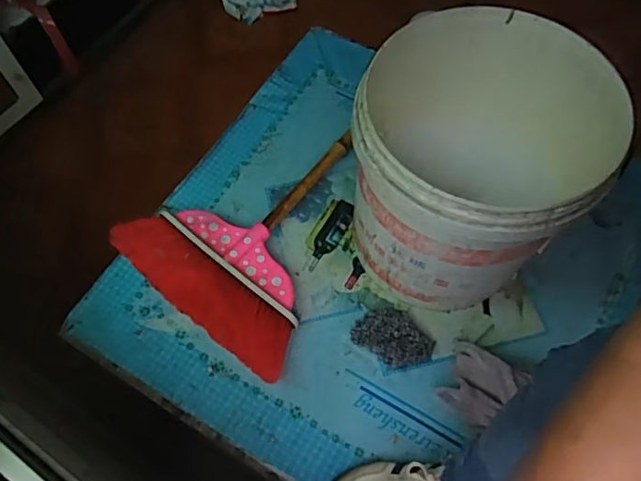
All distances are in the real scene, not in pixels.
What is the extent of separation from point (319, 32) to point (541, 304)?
25.23 inches

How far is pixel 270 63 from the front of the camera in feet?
6.348

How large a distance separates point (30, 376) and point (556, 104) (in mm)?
1569

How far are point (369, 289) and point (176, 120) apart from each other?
125.6 centimetres

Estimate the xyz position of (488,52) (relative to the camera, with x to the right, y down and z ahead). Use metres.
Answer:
(0.208, -0.234, 0.707)

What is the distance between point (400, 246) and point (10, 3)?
1494 millimetres

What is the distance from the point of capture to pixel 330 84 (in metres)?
1.054

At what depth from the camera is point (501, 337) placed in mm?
852

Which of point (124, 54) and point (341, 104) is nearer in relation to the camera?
point (341, 104)

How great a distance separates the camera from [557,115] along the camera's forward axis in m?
0.720

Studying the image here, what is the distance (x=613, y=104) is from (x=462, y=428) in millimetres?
459

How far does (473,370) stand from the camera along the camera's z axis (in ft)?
2.598

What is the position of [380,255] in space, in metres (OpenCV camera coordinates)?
(0.084, 0.022, 0.794)

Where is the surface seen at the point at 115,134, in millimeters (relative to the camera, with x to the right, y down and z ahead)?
(-691, -357, 1811)

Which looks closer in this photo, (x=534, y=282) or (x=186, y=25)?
(x=534, y=282)

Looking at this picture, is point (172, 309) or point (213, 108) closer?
point (172, 309)

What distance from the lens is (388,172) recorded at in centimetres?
61.2

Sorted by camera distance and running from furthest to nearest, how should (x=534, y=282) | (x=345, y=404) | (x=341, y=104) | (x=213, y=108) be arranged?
(x=213, y=108) > (x=341, y=104) > (x=534, y=282) > (x=345, y=404)

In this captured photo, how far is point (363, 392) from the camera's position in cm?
80.4

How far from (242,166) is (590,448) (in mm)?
756

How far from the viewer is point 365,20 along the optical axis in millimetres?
1976

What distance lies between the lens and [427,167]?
786 mm

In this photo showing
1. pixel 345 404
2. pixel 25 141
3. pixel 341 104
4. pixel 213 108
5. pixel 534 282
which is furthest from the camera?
pixel 213 108
